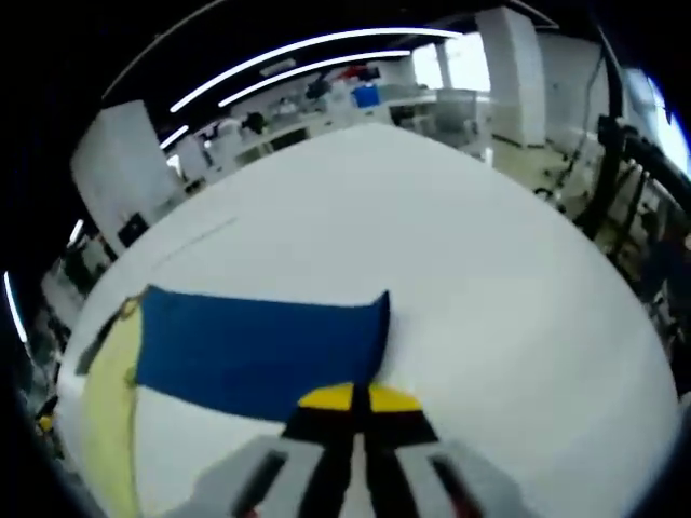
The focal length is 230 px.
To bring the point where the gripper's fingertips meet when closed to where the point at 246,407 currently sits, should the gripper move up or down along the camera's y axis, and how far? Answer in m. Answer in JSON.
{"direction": "down", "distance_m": 0.036}

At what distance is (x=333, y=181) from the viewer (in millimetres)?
365

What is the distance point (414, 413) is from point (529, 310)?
117 mm

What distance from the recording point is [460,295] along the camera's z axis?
15.4 centimetres

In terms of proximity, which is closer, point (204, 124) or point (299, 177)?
point (299, 177)

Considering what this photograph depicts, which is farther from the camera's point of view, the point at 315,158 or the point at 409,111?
the point at 409,111

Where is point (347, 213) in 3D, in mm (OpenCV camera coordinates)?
(-11, -81, 275)

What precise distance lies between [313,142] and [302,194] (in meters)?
0.528

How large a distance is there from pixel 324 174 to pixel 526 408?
18.04 inches

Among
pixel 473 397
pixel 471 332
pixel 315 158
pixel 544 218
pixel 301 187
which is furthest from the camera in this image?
pixel 315 158

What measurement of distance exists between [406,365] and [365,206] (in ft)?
0.671

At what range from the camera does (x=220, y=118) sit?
4010 millimetres

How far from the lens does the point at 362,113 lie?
1796 mm

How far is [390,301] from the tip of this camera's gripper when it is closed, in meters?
0.057

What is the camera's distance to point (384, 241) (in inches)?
8.57

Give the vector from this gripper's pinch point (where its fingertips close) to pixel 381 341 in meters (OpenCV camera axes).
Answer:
(0.005, -0.014, 0.013)

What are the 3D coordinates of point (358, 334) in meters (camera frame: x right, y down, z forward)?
(0.002, 0.039, 0.152)

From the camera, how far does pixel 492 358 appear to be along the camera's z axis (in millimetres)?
116

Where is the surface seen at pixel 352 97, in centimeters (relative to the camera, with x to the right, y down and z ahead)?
(-3.4, -190.9, 183.2)

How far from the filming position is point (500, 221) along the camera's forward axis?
0.198 m

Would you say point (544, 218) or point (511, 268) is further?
point (544, 218)

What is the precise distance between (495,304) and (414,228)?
0.114 meters

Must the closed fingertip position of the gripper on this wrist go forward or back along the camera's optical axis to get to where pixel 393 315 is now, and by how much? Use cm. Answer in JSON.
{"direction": "forward", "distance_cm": 3.1}

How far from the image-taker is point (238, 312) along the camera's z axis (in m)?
0.198

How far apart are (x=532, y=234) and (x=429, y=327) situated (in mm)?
153

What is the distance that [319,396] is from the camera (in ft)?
0.303

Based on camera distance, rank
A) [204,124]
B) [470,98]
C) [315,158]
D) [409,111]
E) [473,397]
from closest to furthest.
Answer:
[473,397]
[315,158]
[470,98]
[409,111]
[204,124]
